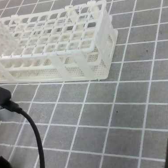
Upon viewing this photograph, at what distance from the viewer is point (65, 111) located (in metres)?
0.40

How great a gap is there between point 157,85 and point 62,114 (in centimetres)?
14.1

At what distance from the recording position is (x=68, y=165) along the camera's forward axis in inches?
13.51

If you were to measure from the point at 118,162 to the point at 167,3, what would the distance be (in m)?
0.28

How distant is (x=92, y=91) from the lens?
403 mm

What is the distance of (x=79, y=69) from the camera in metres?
0.41

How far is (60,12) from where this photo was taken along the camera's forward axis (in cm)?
44.1

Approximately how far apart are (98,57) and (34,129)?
0.453 ft

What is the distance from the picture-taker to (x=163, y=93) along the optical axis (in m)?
0.36

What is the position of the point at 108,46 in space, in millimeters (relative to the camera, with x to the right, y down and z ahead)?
(38, -56, 416)

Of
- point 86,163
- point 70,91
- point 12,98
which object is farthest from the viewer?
point 12,98

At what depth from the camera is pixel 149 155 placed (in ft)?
1.03

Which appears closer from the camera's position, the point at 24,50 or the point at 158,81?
the point at 158,81

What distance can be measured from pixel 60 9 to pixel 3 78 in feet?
0.52

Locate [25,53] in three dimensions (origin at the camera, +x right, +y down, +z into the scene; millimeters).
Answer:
(-90, -47, 419)

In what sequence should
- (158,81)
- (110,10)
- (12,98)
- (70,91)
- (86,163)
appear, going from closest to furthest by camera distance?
(86,163), (158,81), (70,91), (12,98), (110,10)

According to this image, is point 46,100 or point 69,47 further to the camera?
point 46,100

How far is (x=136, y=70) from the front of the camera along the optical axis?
39.7 centimetres

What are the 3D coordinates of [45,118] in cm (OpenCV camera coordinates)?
(-5.8, 5.2, 40.3)

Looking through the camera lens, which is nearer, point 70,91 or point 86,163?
point 86,163

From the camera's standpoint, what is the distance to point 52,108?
0.41 metres

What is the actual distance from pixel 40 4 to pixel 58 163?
14.99 inches

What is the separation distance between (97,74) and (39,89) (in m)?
0.11
